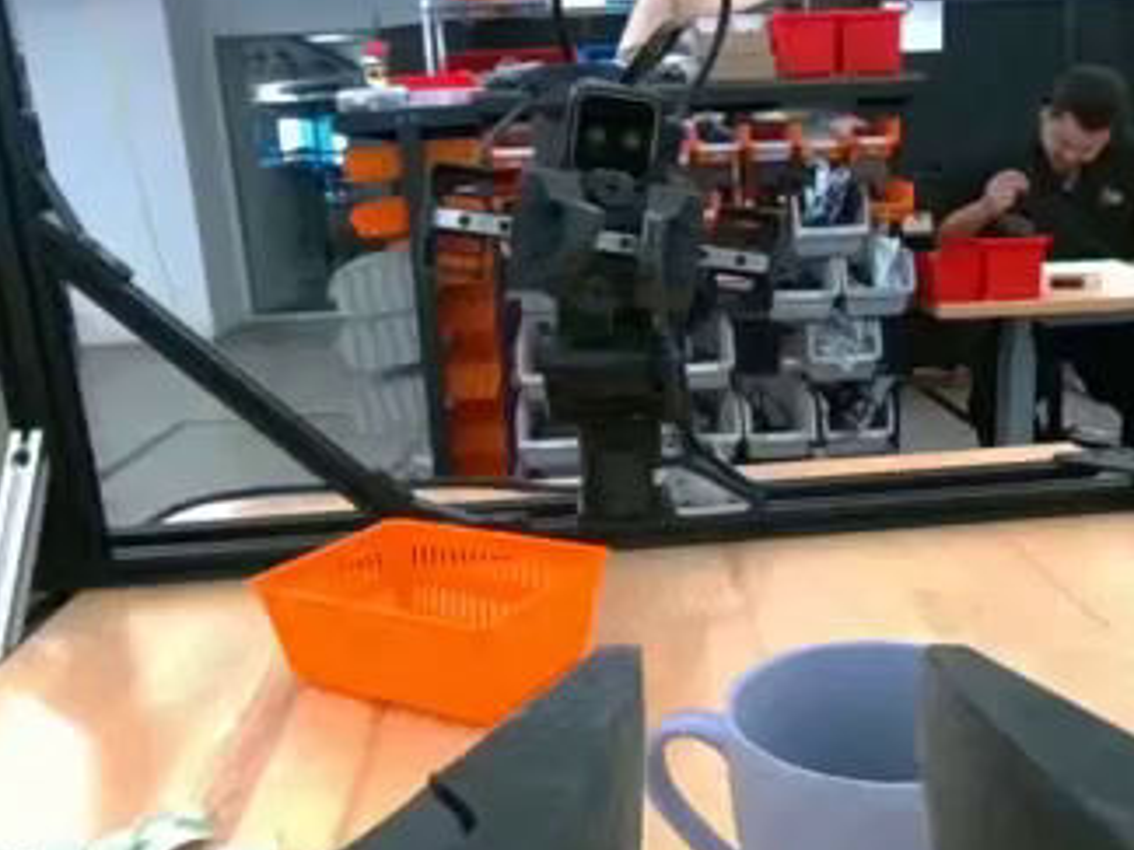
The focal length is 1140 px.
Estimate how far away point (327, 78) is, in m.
4.967
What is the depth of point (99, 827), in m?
0.460
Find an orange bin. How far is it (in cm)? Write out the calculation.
Position in the image: (418, 648)
Endpoints: (262, 596), (584, 642)
Size in the image = √((584 - 262)² + (642 - 596)²) = 325 px
Actual size ≈ 15.7 cm
Depth = focal length × actual size / size in the image = 1140 × 15.7 / 325 = 55.1 cm
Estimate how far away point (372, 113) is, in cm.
256.5
